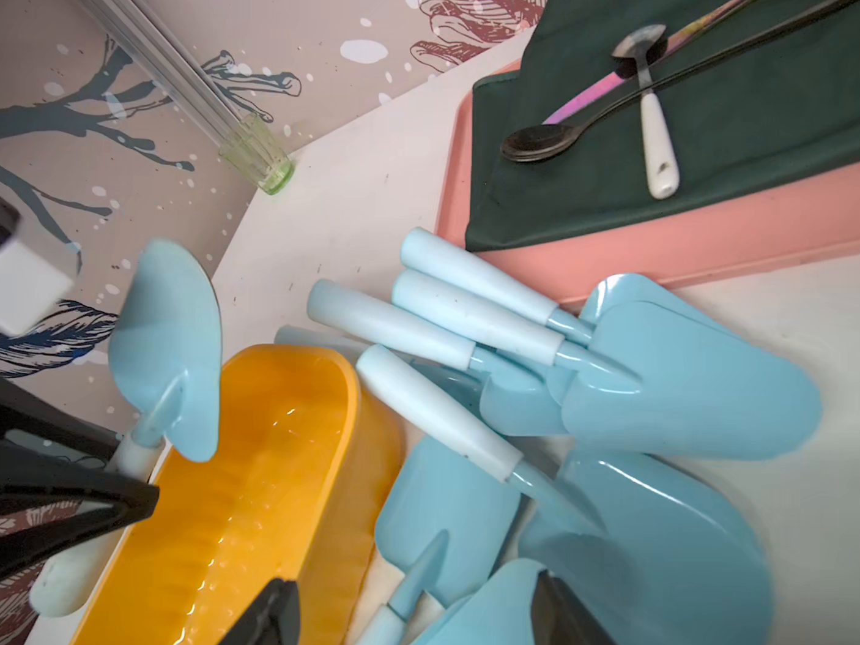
<question>Shift needed to aim at the light blue plastic toy shovel near (166, 339), excluding any forward motion?</question>
<answer>Left: 11.4 centimeters, up: 1.2 centimeters</answer>
<question>how far from the oblong yellow plastic box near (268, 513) are the gripper tips right now</question>
<answer>Approximately 23.8 centimeters</answer>
<question>Approach-axis distance from fingertips to the light blue plastic toy shovel near (166, 339), please.</question>
<answer>Approximately 11.1 centimeters</answer>
